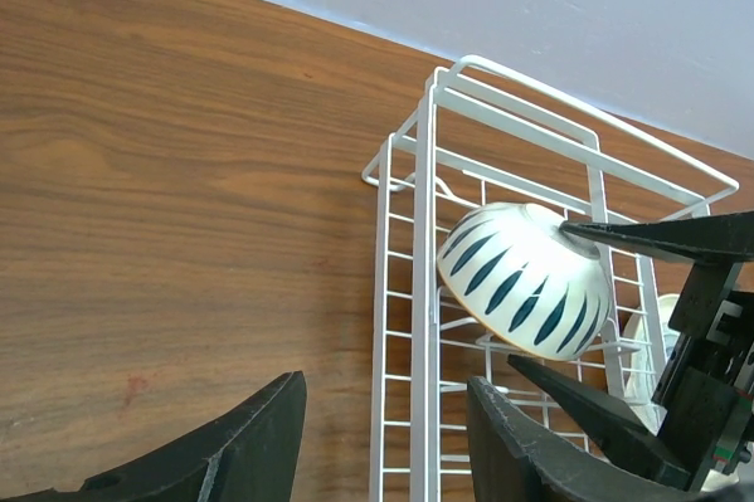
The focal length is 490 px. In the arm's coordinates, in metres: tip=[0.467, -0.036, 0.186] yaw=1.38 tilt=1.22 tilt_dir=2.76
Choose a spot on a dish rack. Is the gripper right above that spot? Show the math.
Dish rack: pixel (432, 345)
Spot straight below the gripper: (265, 430)
Offset right in the image ≈ 0.056 m
Offset up in the image ≈ 0.034 m
Image right, in the arm's axes = (cos(yaw), sin(yaw)) = (cos(1.38), sin(1.38)) = (0.190, 0.982)
Image up, in the arm's axes = (-sin(yaw), cos(yaw)) = (-0.982, 0.190)
Move = offset right × image right + offset up × image up = 0.056 × (0.190, 0.982) + 0.034 × (-0.982, 0.190) = (-0.023, 0.061) m
Target = tip + move = (0.467, -0.036) + (-0.023, 0.061) = (0.444, 0.025) m
Distance to move = √((-0.023)² + 0.061²) = 0.065 m
Lined up (within 0.02 m)? 0.065 ≥ 0.02, so no
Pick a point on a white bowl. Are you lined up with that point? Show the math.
White bowl: pixel (526, 278)
Spot straight below the gripper: (265, 430)
Offset right in the image ≈ 0.103 m
Offset up in the image ≈ 0.071 m
Image right, in the arm's axes = (cos(yaw), sin(yaw)) = (cos(1.38), sin(1.38)) = (0.190, 0.982)
Image up, in the arm's axes = (-sin(yaw), cos(yaw)) = (-0.982, 0.190)
Move = offset right × image right + offset up × image up = 0.103 × (0.190, 0.982) + 0.071 × (-0.982, 0.190) = (-0.050, 0.115) m
Target = tip + move = (0.467, -0.036) + (-0.050, 0.115) = (0.417, 0.079) m
Distance to move = √((-0.050)² + 0.115²) = 0.125 m
Lined up (within 0.02 m)? 0.125 ≥ 0.02, so no
